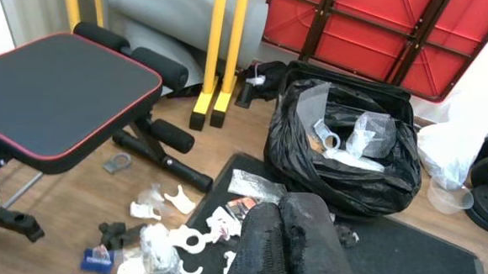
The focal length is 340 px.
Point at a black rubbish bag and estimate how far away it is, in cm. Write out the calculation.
Pixel: (354, 192)
Edges: (270, 125), (419, 164)
Size in the image = √((419 − 270)² + (164 − 125)²) = 154 px
Real size ≈ 46.8 cm
Distance = focal length × real size / size in the image = 340 × 46.8 / 154 = 103.3 cm
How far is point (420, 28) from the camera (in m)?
1.222
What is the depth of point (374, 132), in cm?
107.8
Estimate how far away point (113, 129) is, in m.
0.575
